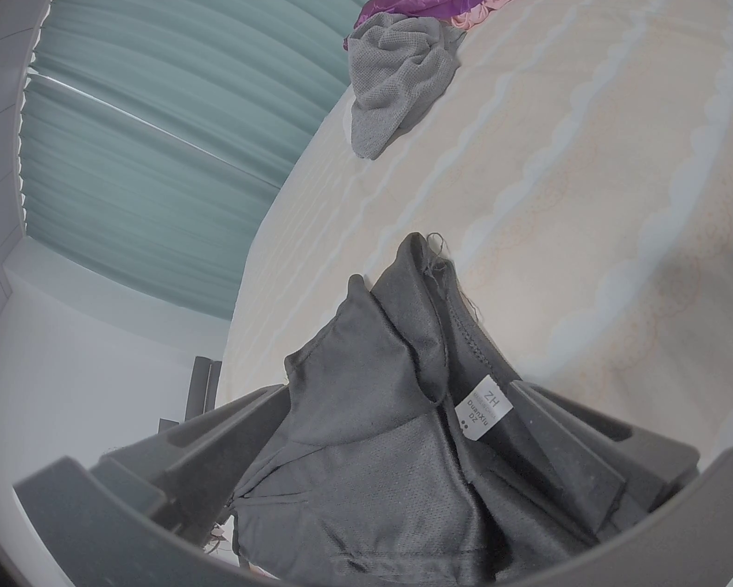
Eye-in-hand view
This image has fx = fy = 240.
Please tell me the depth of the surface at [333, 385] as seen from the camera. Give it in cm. 18.5 cm from the camera.
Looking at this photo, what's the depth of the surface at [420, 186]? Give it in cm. 18.4 cm or so.
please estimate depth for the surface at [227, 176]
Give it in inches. Close to 53.3 in.
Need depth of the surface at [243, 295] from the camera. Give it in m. Roughly 0.931 m.
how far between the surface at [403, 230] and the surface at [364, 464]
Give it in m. That's roughly 0.166 m.
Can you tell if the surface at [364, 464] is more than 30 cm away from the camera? No
